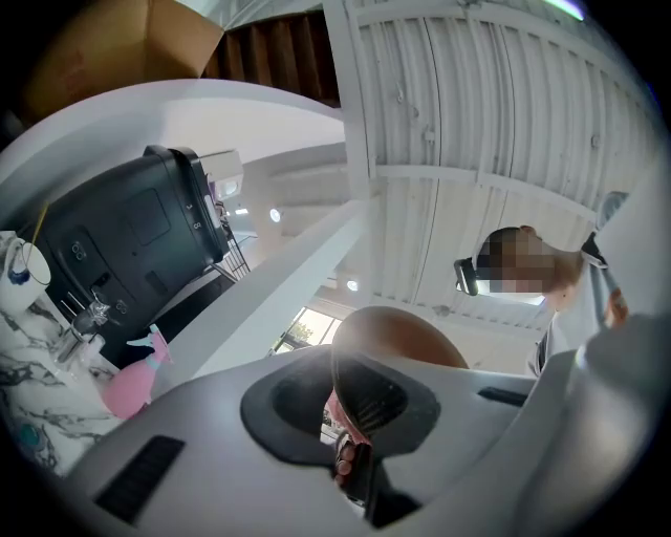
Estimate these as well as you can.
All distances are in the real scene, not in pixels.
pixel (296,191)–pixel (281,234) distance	1.92 m
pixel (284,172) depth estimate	4.47 m
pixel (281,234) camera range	6.05 m
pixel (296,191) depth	4.76 m
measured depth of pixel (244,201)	4.93 m
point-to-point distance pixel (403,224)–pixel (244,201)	5.40 m
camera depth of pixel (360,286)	2.32 m
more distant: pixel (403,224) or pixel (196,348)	pixel (403,224)
